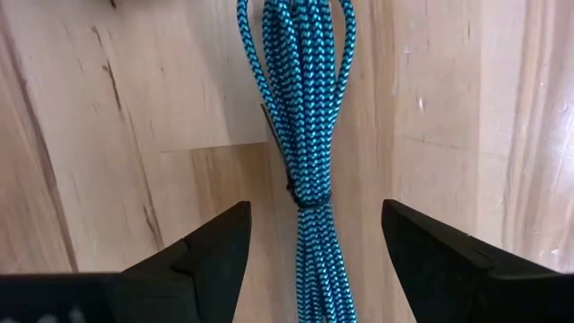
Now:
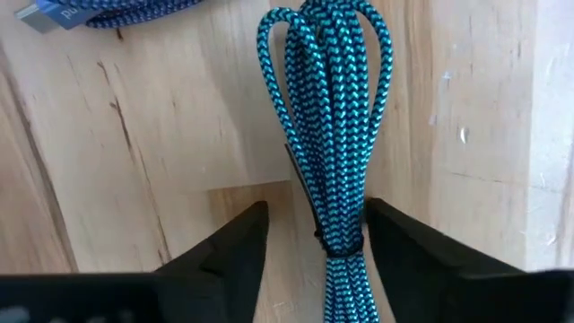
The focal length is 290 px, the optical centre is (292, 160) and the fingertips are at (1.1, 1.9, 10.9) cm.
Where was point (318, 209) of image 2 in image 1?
[290, 164]
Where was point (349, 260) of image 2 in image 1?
[317, 210]
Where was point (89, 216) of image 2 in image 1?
[81, 175]
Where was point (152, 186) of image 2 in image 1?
[138, 143]
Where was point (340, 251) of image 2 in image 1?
[309, 202]
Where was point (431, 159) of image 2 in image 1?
[394, 125]
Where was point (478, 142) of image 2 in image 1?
[435, 110]
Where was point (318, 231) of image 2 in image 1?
[290, 185]
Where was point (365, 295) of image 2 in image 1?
[332, 245]
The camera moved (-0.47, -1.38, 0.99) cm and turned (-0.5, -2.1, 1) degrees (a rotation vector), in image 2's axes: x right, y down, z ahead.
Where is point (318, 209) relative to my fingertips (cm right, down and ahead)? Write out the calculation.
In image 1: (290, 164)
Lens distortion: small
Corrected for the turn = (290, 164) rotated by (0.5, 2.1, -1) degrees = (301, 161)
Parallax in y = 161 − 209 = -48 px
Pixels from centre = 161 − 160 = 1 px
Depth = (focal length × move down − pixels from centre × move ahead) / parallax = (290 × (-1.38) − 1 × 0.99) / (-48) = (-400.2 − 0.99) / (-48) = -401.19 / (-48) = 8.4 cm
Right of the camera = (x − centre x) × depth / focal length = (318 − 292) × 8.4 / 290 = 0.8 cm
Down from the camera = (y − centre y) × depth / focal length = (209 − 160) × 8.4 / 290 = 1.4 cm
Offset = (right, down, depth) − fingertips = (0.8, 1.4, 8.4) − (1.1, 1.9, 10.9) = (-0.3, -0.5, -2.5) cm
If I closed now, would that point be between the fingertips? maybe
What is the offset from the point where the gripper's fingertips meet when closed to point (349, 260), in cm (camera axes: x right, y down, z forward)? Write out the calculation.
In image 1: (317, 210)
Lens distortion: small
Corrected for the turn = (317, 210) rotated by (0.5, 2.1, -1) degrees = (329, 207)
Parallax in y = 207 − 260 = -53 px
Pixels from centre = 207 − 160 = 47 px
Depth = (focal length × move down − pixels from centre × move ahead) / parallax = (290 × (-1.38) − 47 × 0.99) / (-53) = (-400.2 − 46.53) / (-53) = -446.73 / (-53) = 8.4 cm
Right of the camera = (x − centre x) × depth / focal length = (349 − 292) × 8.4 / 290 = 1.7 cm
Down from the camera = (y − centre y) × depth / focal length = (260 − 160) × 8.4 / 290 = 2.9 cm
Offset = (right, down, depth) − fingertips = (1.7, 2.9, 8.4) − (1.1, 1.9, 10.9) = (0.6, 1.0, -2.5) cm
If I closed now, would that point be between the fingertips? maybe
